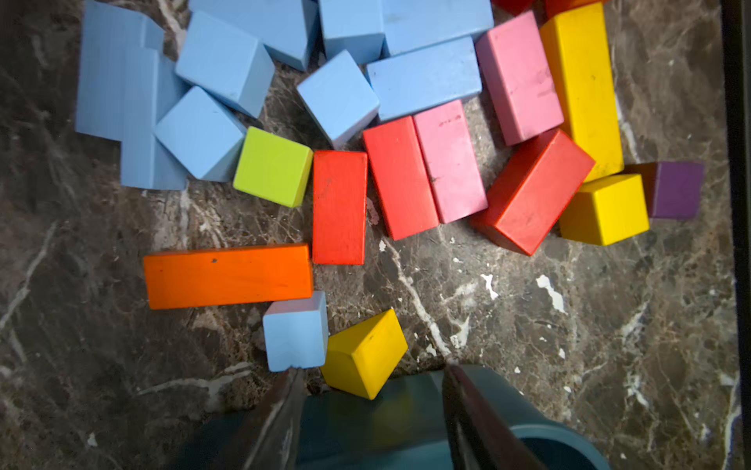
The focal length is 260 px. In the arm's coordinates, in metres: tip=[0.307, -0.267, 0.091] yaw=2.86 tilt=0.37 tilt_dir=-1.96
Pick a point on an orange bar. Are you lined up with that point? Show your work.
Orange bar: pixel (248, 275)
Going straight down, the gripper lands at: (364, 299)
Gap right in the image ≈ -0.065 m
Gap up in the image ≈ 0.021 m
Image right, in the arm's axes = (cos(yaw), sin(yaw)) = (cos(2.86), sin(2.86)) = (-0.961, 0.278)
Image up, in the arm's axes = (-sin(yaw), cos(yaw)) = (-0.278, -0.961)
Move = gap right · image right + gap up · image up = -0.065 · (-0.961, 0.278) + 0.021 · (-0.278, -0.961) = (0.057, -0.038) m
Target = tip + move = (0.307, -0.267) + (0.057, -0.038) = (0.364, -0.305) m
Distance to move = √(0.057² + (-0.038)²) = 0.069 m
Lined up (within 0.02 m)? 0.069 ≥ 0.02, so no
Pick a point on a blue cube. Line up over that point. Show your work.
Blue cube: pixel (340, 100)
Going straight down, the gripper lands at: (364, 299)
Gap right in the image ≈ -0.012 m
Gap up in the image ≈ 0.105 m
Image right, in the arm's axes = (cos(yaw), sin(yaw)) = (cos(2.86), sin(2.86)) = (-0.961, 0.278)
Image up, in the arm's axes = (-sin(yaw), cos(yaw)) = (-0.278, -0.961)
Move = gap right · image right + gap up · image up = -0.012 · (-0.961, 0.278) + 0.105 · (-0.278, -0.961) = (-0.018, -0.104) m
Target = tip + move = (0.307, -0.267) + (-0.018, -0.104) = (0.289, -0.371) m
Distance to move = √((-0.018)² + (-0.104)²) = 0.106 m
Lined up before the move (within 0.02 m)? 0.106 ≥ 0.02, so no
